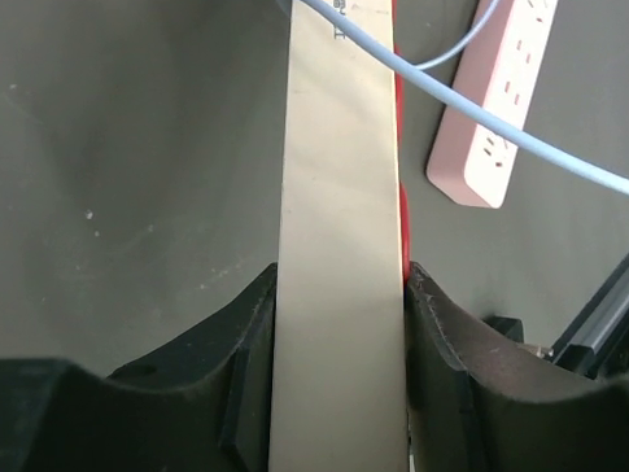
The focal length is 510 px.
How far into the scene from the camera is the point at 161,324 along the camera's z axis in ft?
0.629

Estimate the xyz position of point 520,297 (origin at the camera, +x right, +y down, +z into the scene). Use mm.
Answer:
(145, 43, 351)

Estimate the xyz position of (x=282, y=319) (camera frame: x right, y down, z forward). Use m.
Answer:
(-0.007, 0.018, 0.111)

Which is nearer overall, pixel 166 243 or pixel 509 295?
pixel 166 243

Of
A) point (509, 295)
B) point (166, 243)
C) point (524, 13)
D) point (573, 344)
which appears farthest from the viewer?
point (573, 344)

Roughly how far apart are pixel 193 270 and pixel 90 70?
7.9 centimetres

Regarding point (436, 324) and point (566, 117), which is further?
point (566, 117)

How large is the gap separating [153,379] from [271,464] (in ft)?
0.140

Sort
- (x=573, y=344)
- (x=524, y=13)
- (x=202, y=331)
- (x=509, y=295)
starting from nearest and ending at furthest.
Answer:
1. (x=202, y=331)
2. (x=524, y=13)
3. (x=509, y=295)
4. (x=573, y=344)

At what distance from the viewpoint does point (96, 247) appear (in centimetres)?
17.5

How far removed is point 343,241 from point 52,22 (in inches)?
4.78

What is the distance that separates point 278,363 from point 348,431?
2.0 cm

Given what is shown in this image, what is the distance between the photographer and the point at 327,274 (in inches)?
4.53

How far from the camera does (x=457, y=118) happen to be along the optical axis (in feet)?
0.882

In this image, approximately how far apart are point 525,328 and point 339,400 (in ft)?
0.964

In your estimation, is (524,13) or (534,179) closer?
(524,13)

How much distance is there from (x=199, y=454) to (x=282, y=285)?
54mm

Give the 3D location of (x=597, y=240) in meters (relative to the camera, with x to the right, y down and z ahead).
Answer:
(0.246, 0.004, 0.426)

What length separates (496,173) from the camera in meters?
0.273

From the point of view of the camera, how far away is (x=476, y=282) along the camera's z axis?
31.5cm

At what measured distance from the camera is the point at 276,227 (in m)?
0.220

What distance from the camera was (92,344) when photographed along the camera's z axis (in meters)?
0.177

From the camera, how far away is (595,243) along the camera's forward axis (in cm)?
42.5
